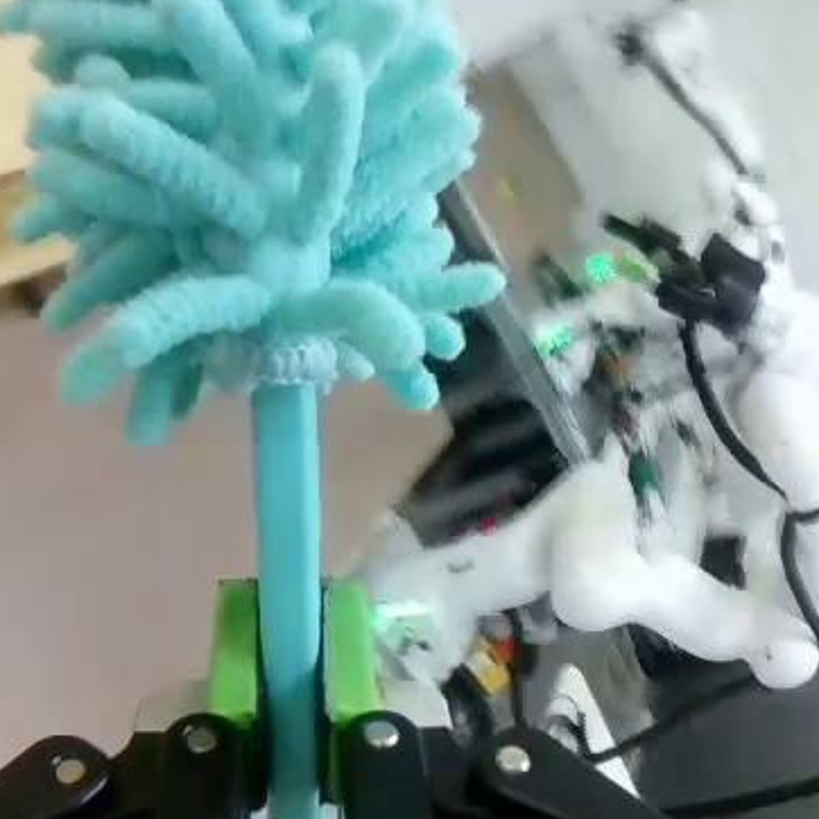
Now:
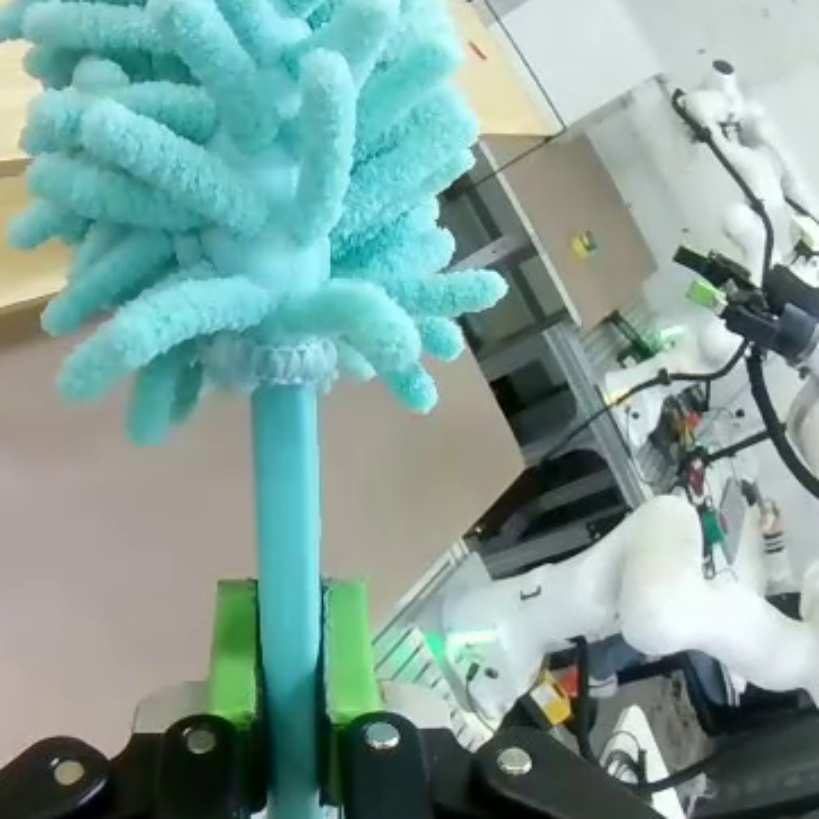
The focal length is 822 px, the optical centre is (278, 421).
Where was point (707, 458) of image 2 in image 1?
[641, 402]
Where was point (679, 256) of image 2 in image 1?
[610, 224]
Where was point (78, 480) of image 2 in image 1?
out of view
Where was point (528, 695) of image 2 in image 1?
[463, 666]
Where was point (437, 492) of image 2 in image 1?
[359, 468]
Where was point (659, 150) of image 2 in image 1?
[588, 81]
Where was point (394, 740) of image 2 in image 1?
on the gripper
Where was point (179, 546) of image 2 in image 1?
[83, 558]
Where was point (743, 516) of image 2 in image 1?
[679, 460]
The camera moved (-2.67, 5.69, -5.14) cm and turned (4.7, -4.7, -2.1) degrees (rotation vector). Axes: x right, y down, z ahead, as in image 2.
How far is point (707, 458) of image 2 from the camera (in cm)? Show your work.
Same point in image 1: (641, 402)
Lens distortion: too large to triangulate
Estimated depth ≈ 243.0 cm
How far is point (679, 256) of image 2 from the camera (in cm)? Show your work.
Same point in image 1: (610, 224)
Lens distortion: too large to triangulate
Estimated depth ≈ 83.5 cm
